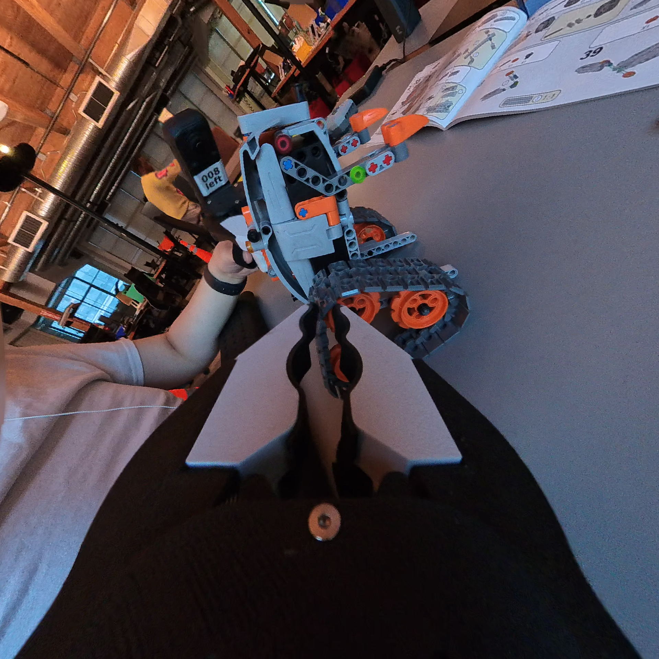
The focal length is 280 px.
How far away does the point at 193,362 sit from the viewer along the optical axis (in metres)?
0.505

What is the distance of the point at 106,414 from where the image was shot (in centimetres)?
32.4

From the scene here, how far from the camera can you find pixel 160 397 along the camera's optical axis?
38.4 cm

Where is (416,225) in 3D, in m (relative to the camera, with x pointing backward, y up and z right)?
(-0.263, 0.099, 0.083)

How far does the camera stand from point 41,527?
22.2 centimetres

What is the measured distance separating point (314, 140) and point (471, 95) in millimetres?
259

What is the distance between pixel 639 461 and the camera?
0.335 feet

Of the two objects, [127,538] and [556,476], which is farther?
[556,476]

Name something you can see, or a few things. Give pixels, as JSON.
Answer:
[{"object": "small orange wheel", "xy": [335, 360]}]

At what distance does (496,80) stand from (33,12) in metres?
5.877

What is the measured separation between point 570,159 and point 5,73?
6705 millimetres

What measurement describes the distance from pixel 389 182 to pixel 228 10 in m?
7.432

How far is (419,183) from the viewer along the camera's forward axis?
29.1 centimetres

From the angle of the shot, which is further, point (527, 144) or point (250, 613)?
point (527, 144)

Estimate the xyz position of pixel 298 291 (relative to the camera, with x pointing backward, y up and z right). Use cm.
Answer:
(-19.4, 2.7, -2.2)

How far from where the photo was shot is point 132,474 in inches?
2.44

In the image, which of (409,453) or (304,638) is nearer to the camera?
(304,638)

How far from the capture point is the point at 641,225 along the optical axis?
135 mm
